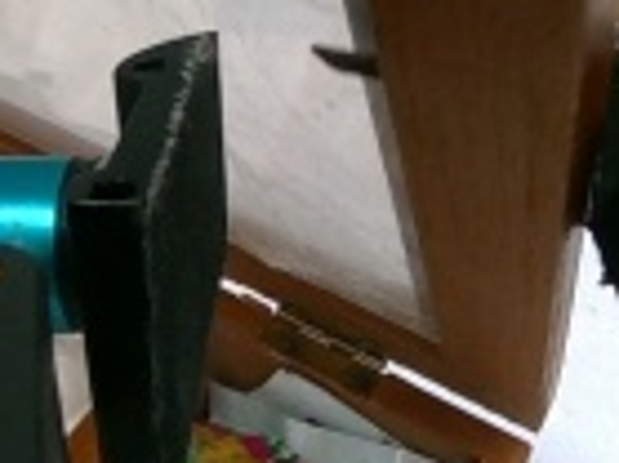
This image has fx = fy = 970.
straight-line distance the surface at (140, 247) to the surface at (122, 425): 0.7 in
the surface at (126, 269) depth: 3.2 in
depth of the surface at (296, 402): 7.1 in
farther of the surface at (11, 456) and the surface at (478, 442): The surface at (478, 442)
